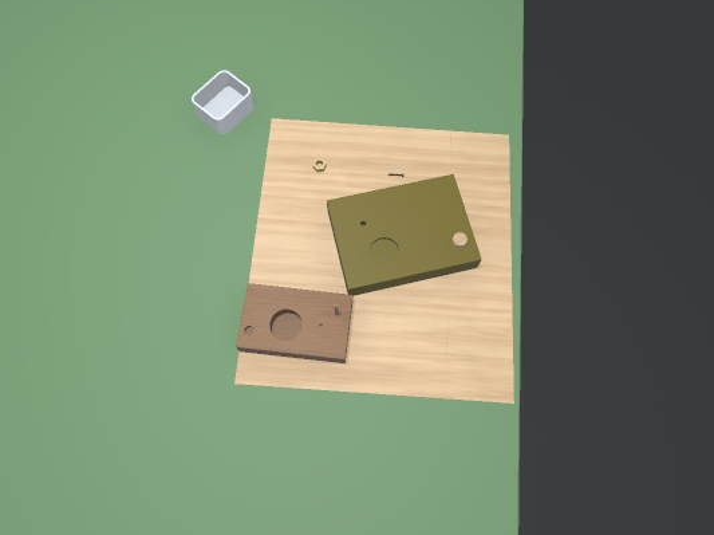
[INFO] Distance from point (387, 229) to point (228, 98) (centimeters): 30.8
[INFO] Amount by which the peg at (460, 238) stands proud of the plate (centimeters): 0.9
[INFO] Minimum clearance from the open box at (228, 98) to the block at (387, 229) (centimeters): 18.3
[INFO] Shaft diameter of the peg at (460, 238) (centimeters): 1.8
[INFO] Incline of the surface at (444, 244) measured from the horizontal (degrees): 0
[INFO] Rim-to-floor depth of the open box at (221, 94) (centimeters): 3.2
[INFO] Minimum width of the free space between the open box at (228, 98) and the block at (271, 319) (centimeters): 23.1
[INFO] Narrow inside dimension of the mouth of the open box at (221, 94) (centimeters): 5.1
